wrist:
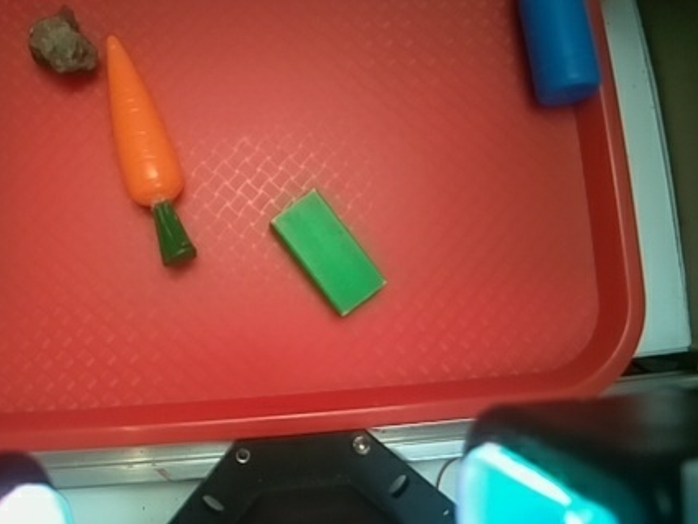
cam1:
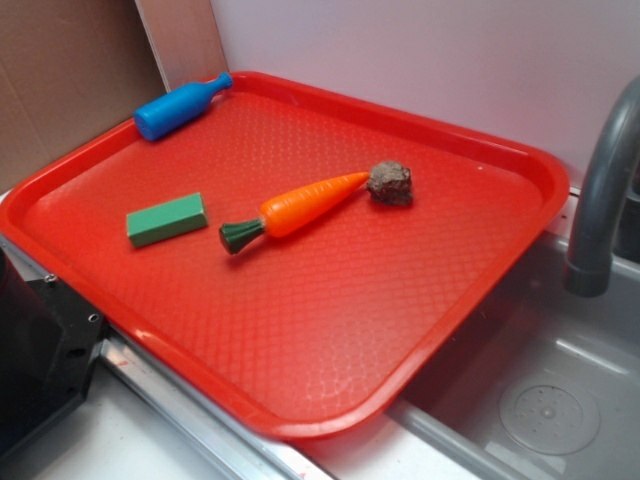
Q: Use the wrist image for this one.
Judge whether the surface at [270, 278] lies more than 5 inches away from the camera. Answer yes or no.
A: Yes.
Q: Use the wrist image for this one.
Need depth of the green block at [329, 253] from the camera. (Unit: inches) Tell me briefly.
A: Close to 11.1 inches.
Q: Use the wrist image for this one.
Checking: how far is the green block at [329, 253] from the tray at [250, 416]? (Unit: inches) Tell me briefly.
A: 3.6 inches or so.
